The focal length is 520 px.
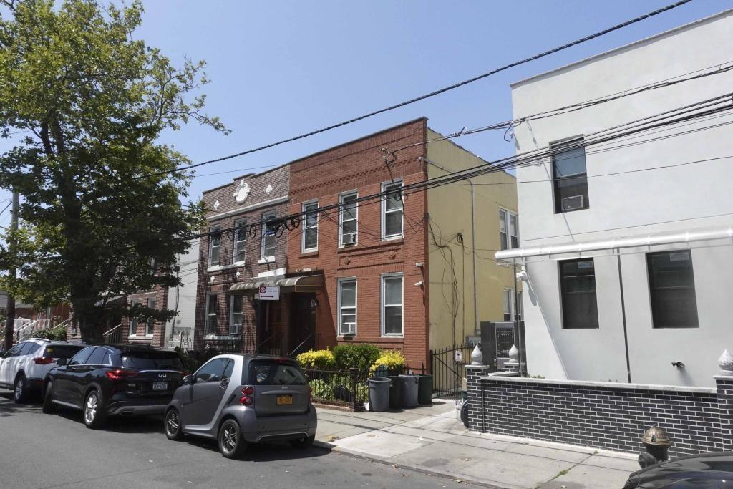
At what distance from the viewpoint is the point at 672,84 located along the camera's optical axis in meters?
10.0

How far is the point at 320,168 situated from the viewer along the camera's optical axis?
18938 mm

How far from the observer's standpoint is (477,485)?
6.96m

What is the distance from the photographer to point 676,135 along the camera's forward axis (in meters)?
9.89

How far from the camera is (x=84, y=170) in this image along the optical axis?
16.8 metres

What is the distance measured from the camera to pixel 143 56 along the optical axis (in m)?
19.9

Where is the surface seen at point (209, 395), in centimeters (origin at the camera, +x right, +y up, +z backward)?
(-263, -253, -866)

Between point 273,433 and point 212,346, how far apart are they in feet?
49.2

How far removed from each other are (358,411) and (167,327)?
1565 centimetres

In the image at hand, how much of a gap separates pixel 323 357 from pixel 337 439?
17.2ft

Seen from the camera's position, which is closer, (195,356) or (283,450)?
(283,450)

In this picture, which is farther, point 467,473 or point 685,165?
point 685,165

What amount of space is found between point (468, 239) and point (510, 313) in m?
3.96

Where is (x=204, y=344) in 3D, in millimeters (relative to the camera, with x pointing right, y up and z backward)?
(-7113, -4365, -22734)

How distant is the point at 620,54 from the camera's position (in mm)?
10820

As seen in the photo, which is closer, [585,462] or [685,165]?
[585,462]

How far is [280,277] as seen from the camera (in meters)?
19.5

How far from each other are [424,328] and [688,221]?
7.51 m

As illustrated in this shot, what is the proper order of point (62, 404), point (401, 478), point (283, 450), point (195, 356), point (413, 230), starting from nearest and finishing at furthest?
point (401, 478)
point (283, 450)
point (62, 404)
point (413, 230)
point (195, 356)

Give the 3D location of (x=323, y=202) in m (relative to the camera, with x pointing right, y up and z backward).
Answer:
(-1.53, 1.51, -18.58)

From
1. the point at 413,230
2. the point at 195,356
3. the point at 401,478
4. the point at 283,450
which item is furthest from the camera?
the point at 195,356

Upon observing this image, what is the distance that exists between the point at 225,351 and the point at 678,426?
56.9 ft

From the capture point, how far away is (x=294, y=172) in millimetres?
19922
